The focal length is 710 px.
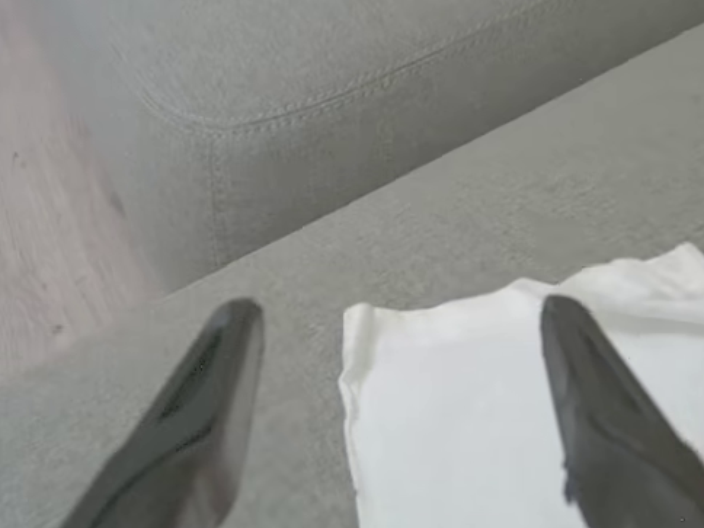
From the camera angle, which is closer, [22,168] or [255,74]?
[255,74]

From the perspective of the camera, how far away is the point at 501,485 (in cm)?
18.7

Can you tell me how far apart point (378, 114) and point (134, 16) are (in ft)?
0.637

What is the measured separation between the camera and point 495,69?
0.429 metres

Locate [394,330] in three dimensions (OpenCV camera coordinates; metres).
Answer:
(0.014, 0.022, 0.231)

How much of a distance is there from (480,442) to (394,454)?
0.024 meters

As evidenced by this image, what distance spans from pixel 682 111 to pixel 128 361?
0.241m

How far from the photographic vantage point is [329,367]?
231 mm

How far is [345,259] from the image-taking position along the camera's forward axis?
0.271m

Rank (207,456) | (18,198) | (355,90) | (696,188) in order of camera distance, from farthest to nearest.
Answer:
(18,198), (355,90), (696,188), (207,456)

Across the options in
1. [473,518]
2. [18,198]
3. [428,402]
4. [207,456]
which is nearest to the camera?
[207,456]

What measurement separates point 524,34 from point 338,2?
116 millimetres

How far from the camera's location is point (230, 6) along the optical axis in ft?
1.479

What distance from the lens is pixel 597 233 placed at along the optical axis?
0.805ft

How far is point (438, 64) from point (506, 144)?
13.5cm

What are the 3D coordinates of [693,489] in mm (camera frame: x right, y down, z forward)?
(34, 23, 69)

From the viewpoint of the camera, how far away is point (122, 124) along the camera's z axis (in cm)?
46.6

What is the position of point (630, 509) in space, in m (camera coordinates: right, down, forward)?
(0.030, 0.026, 0.074)

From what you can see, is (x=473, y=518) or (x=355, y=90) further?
(x=355, y=90)

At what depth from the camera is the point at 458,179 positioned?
0.293 metres

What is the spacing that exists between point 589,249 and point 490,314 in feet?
0.148

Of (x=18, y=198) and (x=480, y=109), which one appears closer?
(x=480, y=109)

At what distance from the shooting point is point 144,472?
7.6 cm
